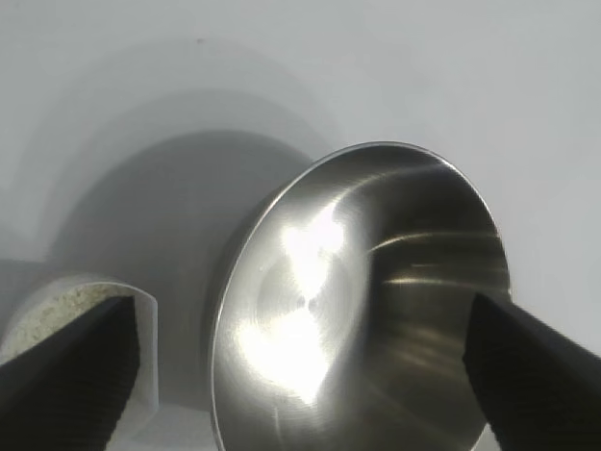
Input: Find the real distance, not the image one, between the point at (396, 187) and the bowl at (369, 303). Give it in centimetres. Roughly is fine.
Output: ~10 centimetres
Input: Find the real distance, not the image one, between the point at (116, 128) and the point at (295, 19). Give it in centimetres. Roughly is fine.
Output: ~15 centimetres
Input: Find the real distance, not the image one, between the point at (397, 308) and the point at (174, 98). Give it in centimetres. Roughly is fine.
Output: ~21 centimetres
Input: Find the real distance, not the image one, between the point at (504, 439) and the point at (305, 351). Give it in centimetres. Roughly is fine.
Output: ~25 centimetres
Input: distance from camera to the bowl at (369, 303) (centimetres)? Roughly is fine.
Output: ~36 centimetres
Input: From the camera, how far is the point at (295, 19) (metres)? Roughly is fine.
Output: ~0.36 metres
